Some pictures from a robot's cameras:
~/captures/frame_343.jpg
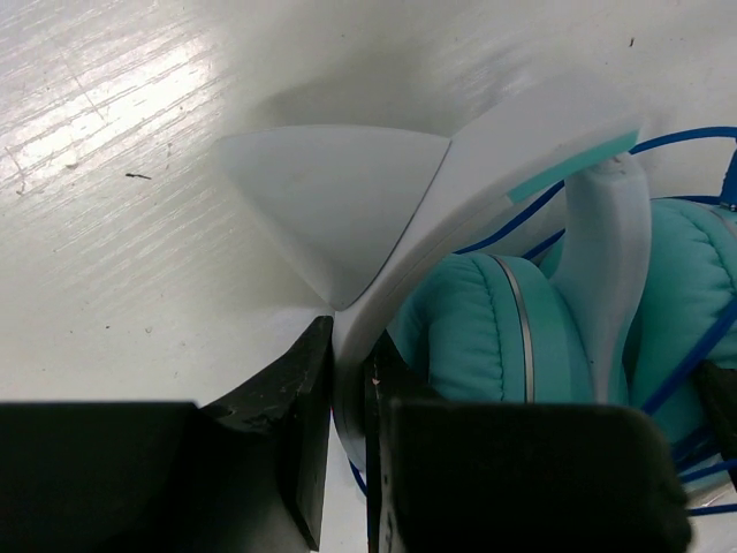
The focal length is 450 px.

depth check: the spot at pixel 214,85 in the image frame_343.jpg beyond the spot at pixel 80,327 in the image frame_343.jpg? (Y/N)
N

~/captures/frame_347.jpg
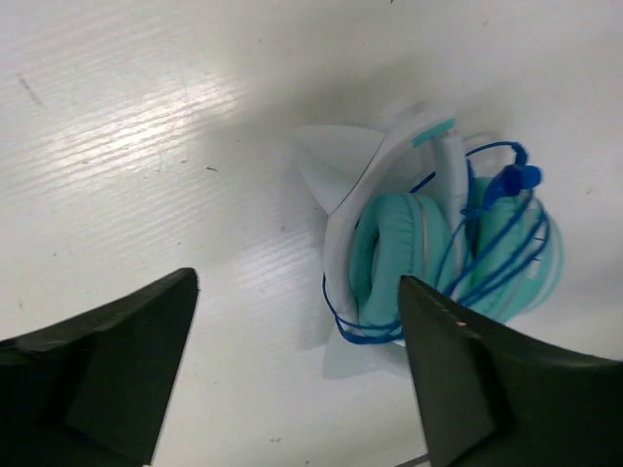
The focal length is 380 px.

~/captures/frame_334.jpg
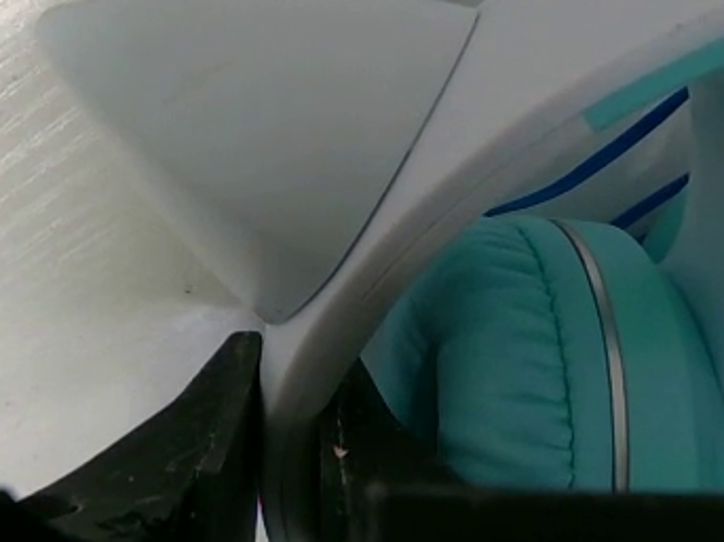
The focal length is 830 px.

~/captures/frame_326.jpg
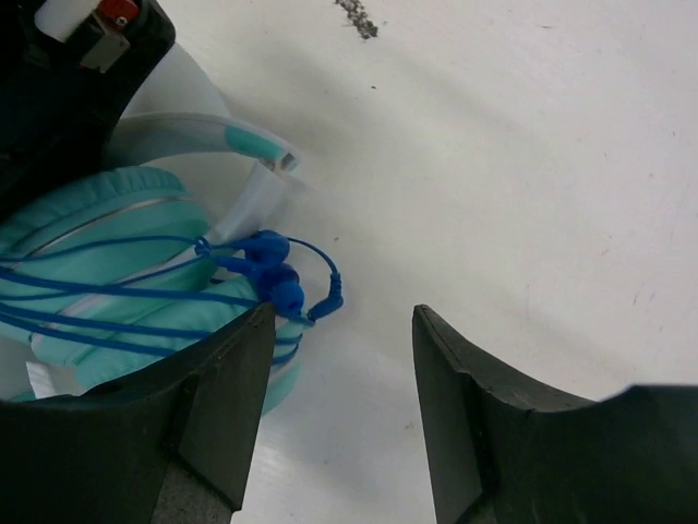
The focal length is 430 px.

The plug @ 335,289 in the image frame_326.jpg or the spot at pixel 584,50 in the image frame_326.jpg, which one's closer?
the plug @ 335,289 in the image frame_326.jpg

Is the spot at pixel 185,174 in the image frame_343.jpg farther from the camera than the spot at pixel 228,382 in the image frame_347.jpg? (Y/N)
N

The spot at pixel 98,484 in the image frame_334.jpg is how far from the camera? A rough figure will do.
approximately 8 cm

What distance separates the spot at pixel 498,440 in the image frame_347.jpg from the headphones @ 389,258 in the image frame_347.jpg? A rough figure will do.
approximately 12 cm

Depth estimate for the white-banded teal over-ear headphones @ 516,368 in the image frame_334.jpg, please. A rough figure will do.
approximately 10 cm

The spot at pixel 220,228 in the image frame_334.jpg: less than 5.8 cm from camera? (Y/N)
N

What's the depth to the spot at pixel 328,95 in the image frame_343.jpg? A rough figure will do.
approximately 13 cm

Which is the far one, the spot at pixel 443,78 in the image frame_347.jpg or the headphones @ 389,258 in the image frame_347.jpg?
the spot at pixel 443,78 in the image frame_347.jpg

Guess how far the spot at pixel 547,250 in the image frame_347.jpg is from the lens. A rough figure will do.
approximately 19 cm

